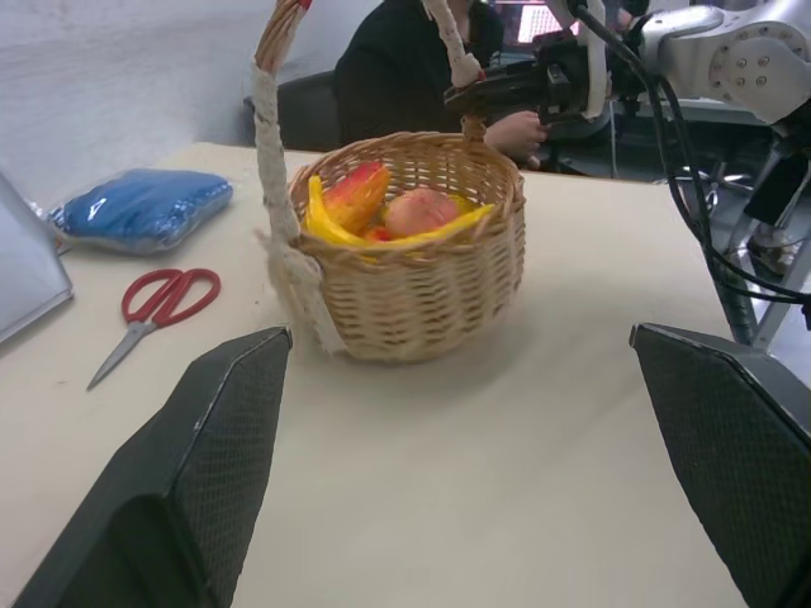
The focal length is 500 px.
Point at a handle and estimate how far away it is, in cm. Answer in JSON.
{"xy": [179, 281], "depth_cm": 50.5}
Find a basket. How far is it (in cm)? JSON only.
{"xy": [403, 304], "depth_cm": 32.6}
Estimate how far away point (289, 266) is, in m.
0.315
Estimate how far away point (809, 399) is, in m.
0.064
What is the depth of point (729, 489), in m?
0.071
